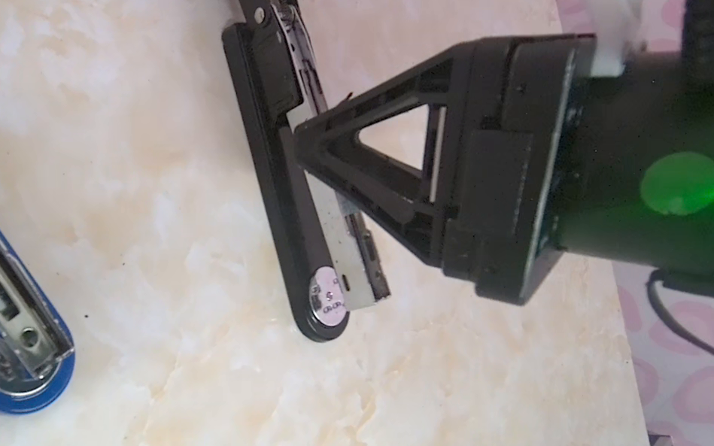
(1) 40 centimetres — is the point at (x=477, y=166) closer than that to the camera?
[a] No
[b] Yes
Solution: [b] Yes
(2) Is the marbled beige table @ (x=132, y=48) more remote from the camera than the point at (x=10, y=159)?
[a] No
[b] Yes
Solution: [b] Yes
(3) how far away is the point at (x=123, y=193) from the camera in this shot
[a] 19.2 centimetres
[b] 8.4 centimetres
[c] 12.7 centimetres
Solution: [a] 19.2 centimetres
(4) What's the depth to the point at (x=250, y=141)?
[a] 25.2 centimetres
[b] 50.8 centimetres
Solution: [a] 25.2 centimetres
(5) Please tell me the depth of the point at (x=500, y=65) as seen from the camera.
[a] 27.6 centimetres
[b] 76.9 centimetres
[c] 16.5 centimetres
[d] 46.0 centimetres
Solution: [c] 16.5 centimetres
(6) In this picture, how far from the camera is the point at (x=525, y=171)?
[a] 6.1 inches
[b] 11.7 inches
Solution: [a] 6.1 inches
